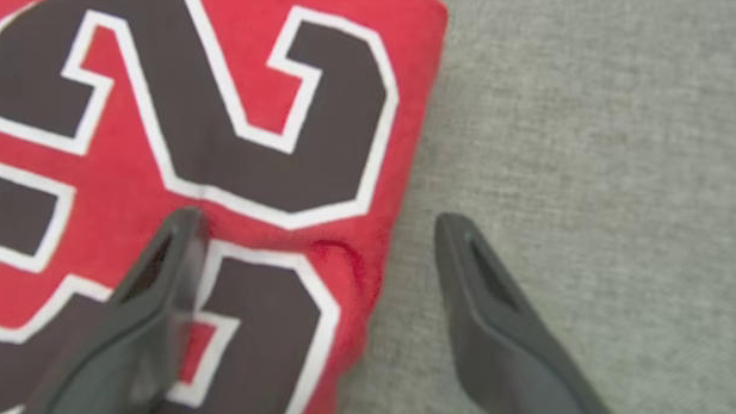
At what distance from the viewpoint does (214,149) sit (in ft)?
0.32

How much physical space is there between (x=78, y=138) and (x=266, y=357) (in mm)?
52

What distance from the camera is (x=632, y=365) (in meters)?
0.10

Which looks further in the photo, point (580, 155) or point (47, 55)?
point (580, 155)

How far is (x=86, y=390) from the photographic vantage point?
0.224 ft

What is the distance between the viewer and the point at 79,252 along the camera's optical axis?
0.327ft

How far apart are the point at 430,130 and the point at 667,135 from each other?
5.0cm

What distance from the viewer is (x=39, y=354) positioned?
9.0cm

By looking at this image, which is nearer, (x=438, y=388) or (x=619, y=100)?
(x=438, y=388)

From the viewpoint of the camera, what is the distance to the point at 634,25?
14.5cm

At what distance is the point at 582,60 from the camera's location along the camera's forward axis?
0.14 metres

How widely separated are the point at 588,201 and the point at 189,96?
0.267 ft

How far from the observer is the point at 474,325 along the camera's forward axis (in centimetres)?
8.4

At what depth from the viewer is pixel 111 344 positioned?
0.07 meters

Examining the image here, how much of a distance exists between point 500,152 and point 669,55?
48 mm

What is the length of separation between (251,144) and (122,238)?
0.093 ft

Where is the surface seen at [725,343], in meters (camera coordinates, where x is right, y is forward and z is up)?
(0.062, 0.105, -0.024)

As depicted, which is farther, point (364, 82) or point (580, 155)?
point (580, 155)

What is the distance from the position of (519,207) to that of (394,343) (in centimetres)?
3.9

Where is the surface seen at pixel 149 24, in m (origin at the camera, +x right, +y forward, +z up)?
(-0.041, 0.105, 0.034)

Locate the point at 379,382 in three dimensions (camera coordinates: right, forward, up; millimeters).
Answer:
(2, 108, -32)
